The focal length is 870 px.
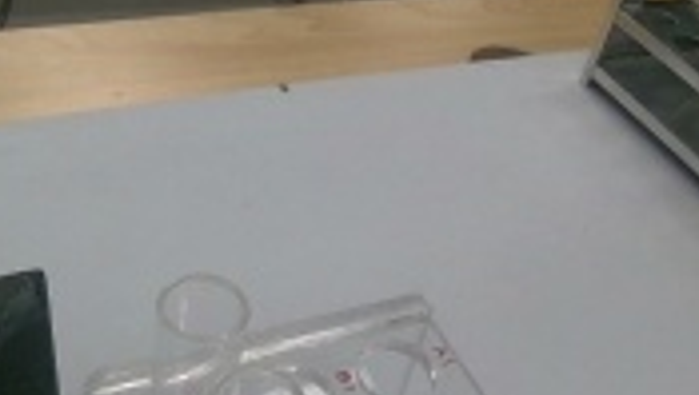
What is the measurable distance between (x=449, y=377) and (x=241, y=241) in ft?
0.454

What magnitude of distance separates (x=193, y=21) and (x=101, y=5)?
1.408 meters

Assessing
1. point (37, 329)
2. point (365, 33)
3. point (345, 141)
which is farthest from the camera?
point (365, 33)

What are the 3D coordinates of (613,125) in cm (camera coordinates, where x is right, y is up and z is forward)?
(12.4, 3.3, 41.4)

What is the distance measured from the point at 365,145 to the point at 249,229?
0.075m

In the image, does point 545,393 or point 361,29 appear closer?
point 545,393

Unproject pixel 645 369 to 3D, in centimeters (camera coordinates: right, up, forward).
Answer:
(10.2, -5.9, 29.3)

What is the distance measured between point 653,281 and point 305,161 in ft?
0.467

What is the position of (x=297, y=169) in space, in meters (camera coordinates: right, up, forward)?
(-0.020, 0.010, 0.343)

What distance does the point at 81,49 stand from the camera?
1.373ft

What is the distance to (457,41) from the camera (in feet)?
1.616

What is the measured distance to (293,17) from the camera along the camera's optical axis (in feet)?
1.575

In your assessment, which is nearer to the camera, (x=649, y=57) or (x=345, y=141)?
(x=345, y=141)

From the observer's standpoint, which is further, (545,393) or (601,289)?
(601,289)

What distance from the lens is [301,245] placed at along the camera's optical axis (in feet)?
1.014

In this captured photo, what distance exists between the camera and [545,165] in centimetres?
37.8

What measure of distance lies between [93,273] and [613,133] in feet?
0.812

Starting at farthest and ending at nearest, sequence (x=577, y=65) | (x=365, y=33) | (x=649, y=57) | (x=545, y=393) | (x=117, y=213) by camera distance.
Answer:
1. (x=365, y=33)
2. (x=577, y=65)
3. (x=649, y=57)
4. (x=117, y=213)
5. (x=545, y=393)

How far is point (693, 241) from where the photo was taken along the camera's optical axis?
35.5 cm

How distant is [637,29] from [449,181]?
123 mm

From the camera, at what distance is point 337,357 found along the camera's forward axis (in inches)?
7.07

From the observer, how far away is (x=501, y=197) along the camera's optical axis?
354 millimetres

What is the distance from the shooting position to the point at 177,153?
33.6 centimetres
